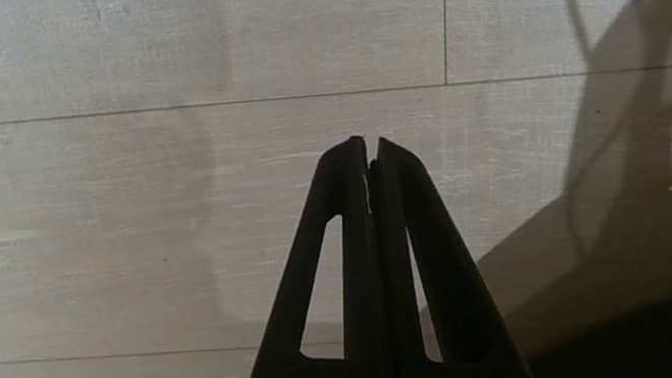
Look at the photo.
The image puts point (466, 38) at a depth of seventeen inches.
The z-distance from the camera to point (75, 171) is eighteen inches.
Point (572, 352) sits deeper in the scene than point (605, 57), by three inches.
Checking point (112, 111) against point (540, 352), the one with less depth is point (112, 111).
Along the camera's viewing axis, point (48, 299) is nineteen inches out.
